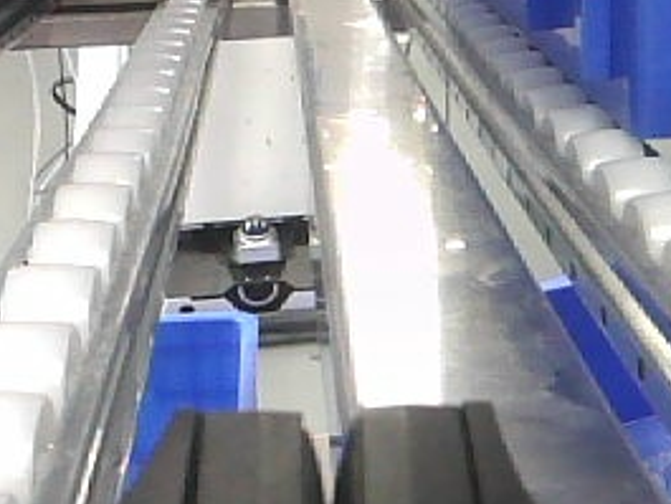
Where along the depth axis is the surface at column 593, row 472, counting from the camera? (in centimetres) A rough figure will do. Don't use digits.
Twenty-two centimetres
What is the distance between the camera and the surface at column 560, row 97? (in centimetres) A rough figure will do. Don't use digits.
Forty-eight centimetres
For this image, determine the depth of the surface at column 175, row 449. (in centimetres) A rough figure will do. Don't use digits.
Ten centimetres
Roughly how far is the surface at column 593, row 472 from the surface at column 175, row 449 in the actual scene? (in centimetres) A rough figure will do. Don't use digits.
Fourteen centimetres
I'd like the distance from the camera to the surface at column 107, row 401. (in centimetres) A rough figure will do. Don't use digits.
Twenty-eight centimetres
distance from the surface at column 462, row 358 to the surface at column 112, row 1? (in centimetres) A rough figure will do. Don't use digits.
Seventy-seven centimetres
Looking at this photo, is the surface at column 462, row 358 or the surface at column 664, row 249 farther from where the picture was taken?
The surface at column 664, row 249
